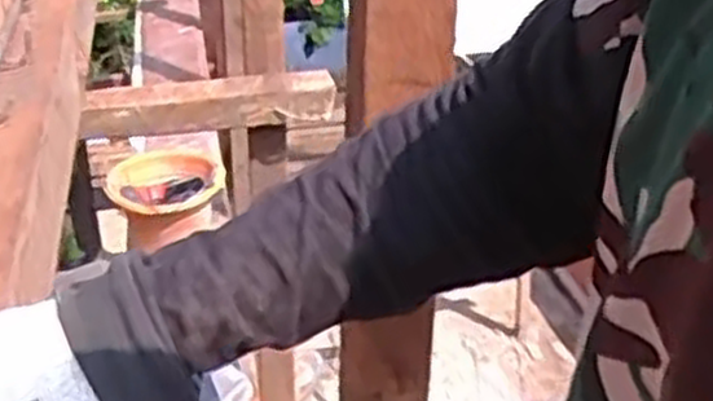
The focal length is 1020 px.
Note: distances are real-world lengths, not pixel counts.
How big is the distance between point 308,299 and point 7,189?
17.86 inches

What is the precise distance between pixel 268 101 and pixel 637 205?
0.97 meters

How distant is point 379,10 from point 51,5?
2.463 feet

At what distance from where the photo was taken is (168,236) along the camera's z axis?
6.363 ft

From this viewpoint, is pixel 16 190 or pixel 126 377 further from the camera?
pixel 16 190

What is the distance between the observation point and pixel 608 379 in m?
0.30

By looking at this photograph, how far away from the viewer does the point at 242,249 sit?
18.49 inches

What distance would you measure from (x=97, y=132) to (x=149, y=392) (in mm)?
828

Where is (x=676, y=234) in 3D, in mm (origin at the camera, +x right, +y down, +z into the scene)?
(80, 8, 276)

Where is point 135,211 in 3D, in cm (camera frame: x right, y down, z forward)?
(-46.1, 2.4, 208.3)

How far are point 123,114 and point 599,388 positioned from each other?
1013 millimetres

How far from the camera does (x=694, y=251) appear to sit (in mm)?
268

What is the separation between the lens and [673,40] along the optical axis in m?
0.30

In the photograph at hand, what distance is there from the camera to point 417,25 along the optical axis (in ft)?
1.81

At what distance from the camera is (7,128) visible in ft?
3.00

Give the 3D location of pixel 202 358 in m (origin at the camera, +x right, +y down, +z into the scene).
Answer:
(-0.070, 0.071, 0.463)

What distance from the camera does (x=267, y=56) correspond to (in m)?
1.26

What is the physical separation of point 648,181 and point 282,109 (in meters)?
0.99

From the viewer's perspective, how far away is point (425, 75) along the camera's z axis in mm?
561
